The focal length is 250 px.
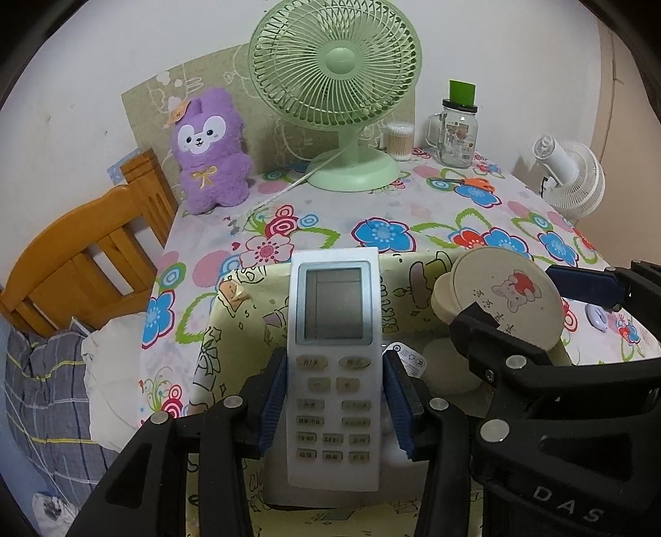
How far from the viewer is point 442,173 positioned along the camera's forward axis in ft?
1.370

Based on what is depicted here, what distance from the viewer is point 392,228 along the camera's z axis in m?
0.312

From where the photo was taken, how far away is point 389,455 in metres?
0.149

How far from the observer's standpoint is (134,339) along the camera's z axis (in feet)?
1.001

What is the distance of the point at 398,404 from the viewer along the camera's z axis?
0.274 ft

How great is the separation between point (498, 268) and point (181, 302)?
12.28 inches

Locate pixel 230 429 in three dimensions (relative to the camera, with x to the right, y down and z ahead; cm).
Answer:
(-3.0, 4.1, 6.2)

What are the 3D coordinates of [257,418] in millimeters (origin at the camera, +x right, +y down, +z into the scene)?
(-23, 41, 70)

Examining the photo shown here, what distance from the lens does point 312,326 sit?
114 millimetres

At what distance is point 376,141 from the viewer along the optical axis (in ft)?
1.597

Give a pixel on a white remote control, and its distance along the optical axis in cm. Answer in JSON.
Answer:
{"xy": [334, 313], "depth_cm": 11.5}

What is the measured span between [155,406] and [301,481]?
18.8cm

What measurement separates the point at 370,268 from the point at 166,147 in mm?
496

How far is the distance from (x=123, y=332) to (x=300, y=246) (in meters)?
0.338

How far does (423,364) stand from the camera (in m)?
0.138

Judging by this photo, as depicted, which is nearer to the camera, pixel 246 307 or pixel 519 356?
pixel 519 356

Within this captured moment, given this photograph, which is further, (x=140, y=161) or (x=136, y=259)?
(x=136, y=259)

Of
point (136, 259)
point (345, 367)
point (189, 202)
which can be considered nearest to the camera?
point (345, 367)
